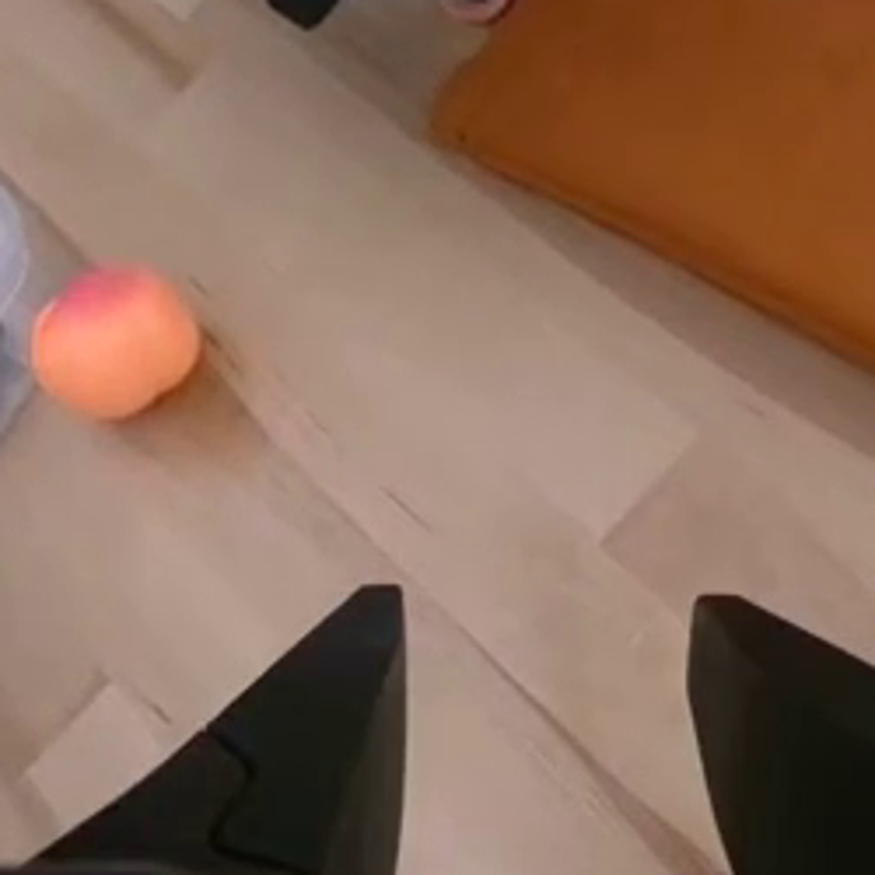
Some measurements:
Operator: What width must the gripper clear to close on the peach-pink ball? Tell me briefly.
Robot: 5.0 cm
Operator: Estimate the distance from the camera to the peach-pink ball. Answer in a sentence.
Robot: I'd say 36.2 cm.
